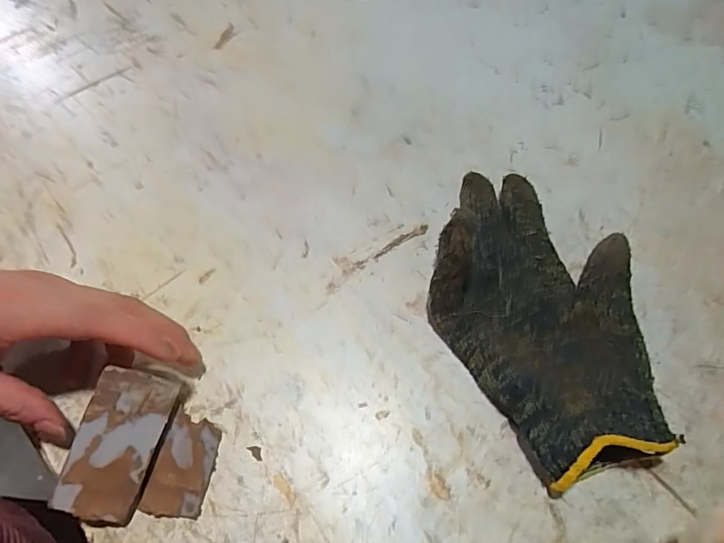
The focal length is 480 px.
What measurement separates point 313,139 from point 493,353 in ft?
0.71

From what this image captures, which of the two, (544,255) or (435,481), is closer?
(435,481)

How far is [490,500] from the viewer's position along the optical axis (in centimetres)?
24.7

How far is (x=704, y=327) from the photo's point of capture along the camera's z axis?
297mm

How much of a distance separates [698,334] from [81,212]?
418 mm

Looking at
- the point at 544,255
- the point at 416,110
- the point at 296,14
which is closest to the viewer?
the point at 544,255

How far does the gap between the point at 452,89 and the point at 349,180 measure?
0.14m

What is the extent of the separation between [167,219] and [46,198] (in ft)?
0.30

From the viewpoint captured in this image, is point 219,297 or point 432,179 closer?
point 219,297

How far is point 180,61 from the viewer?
42.8 cm

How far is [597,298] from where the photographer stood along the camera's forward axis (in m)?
0.29

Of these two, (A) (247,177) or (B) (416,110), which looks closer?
(A) (247,177)

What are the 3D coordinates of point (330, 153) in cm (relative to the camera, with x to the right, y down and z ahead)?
(-2.5, -9.1, 36.8)

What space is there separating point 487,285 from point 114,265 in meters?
0.24

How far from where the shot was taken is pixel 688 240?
332mm

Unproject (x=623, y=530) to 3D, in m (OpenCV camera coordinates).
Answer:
(0.131, 0.131, 0.241)

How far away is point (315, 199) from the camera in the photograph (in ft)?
1.12

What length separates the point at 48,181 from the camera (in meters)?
0.35

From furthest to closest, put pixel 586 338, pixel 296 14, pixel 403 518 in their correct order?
1. pixel 296 14
2. pixel 586 338
3. pixel 403 518

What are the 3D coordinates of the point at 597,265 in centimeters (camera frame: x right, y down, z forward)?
(14.5, -0.4, 29.5)

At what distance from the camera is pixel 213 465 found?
25.3 cm

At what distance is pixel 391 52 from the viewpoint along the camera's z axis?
440 millimetres

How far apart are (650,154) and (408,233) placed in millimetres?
205
